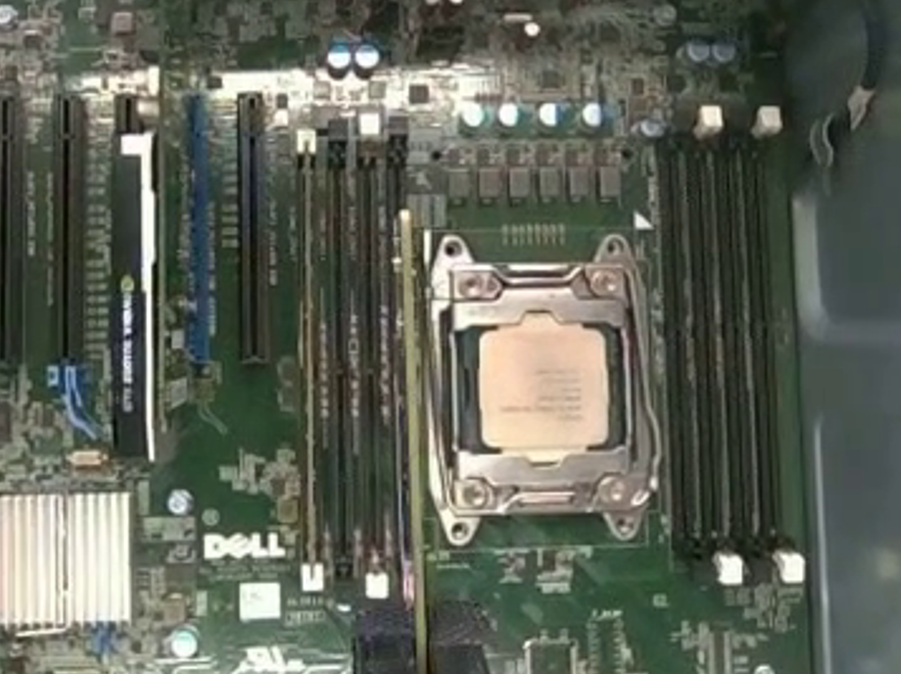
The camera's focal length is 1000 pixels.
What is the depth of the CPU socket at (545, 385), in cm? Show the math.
Actual size ≈ 8.3 cm
Edge pixels: (545, 263), (545, 513)
Size in pixels = 513 - 263 = 250 px
Depth = focal length · actual size / size in pixels = 1000 · 8.3 / 250 = 33.2 cm
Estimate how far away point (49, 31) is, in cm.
34.3
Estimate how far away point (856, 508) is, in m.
0.314
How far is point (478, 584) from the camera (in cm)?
33.4
